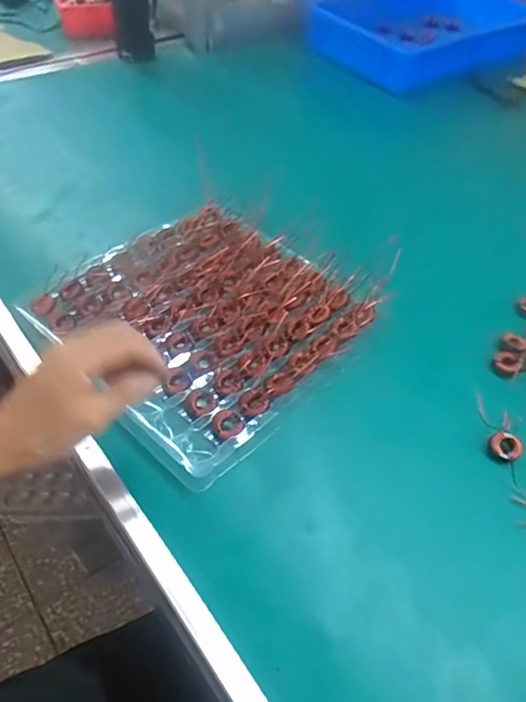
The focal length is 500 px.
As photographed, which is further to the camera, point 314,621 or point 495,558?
point 495,558

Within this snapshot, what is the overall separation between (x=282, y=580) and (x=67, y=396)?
0.674 ft

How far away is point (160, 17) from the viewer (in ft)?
3.310

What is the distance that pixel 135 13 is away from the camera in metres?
0.985

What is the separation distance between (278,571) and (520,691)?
0.186 m

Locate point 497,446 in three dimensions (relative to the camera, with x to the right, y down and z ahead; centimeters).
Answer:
(20.9, 8.6, 44.4)

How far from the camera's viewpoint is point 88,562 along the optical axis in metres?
0.995

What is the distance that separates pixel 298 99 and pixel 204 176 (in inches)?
8.78

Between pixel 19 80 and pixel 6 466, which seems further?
pixel 19 80

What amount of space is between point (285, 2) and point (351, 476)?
3.641ft

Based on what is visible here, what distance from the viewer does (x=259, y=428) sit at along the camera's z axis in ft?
1.427

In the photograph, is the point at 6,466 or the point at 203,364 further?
the point at 203,364

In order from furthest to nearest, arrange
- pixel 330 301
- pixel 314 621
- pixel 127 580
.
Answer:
pixel 127 580
pixel 330 301
pixel 314 621

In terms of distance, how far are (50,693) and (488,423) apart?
0.450 meters

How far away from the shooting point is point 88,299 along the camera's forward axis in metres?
0.517

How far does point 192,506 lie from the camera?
1.299 feet

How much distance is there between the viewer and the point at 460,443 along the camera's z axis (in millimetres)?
457

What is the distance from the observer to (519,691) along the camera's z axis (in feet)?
1.105

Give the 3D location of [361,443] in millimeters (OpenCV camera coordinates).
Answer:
(89, 84, 448)

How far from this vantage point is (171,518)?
391 mm

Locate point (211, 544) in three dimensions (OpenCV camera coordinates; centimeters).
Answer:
(-4.0, 15.1, 37.6)

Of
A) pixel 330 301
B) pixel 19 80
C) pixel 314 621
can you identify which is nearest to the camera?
pixel 314 621

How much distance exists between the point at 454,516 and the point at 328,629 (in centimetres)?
14.4
